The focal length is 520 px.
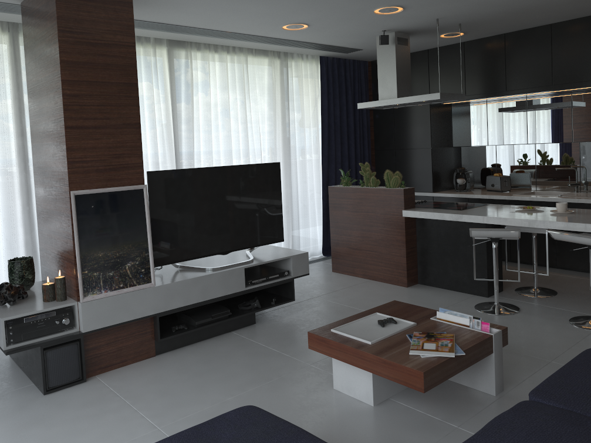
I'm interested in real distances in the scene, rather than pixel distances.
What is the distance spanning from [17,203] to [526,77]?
5.13 m

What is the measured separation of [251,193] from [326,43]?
2.27 m

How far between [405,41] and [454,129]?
1.80 meters

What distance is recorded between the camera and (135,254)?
353 centimetres

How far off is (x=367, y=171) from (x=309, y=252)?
162 centimetres

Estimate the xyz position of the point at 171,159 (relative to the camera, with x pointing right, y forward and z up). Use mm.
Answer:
(-1275, 5308, 636)

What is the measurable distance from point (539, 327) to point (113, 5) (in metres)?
3.76

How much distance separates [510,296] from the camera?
4682 mm

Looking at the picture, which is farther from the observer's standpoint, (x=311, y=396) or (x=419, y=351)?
(x=311, y=396)

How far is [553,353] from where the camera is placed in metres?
3.43

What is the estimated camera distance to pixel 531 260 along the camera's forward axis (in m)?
5.69

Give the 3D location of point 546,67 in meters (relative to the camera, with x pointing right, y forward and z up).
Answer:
(2.60, 5.25, 1.59)

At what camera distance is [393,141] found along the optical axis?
22.5ft

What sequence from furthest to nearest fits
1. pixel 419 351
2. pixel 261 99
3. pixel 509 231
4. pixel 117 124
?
1. pixel 261 99
2. pixel 509 231
3. pixel 117 124
4. pixel 419 351

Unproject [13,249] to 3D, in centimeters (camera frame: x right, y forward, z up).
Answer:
(-237, 440, -23)

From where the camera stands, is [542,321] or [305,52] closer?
[542,321]

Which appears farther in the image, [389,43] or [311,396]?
[389,43]

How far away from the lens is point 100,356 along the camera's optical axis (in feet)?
11.4

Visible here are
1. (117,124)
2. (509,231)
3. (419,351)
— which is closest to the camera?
(419,351)

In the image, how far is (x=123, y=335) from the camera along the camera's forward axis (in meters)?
3.56

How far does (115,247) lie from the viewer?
344 cm

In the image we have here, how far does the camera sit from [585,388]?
230cm

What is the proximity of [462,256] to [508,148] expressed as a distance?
90.2 inches
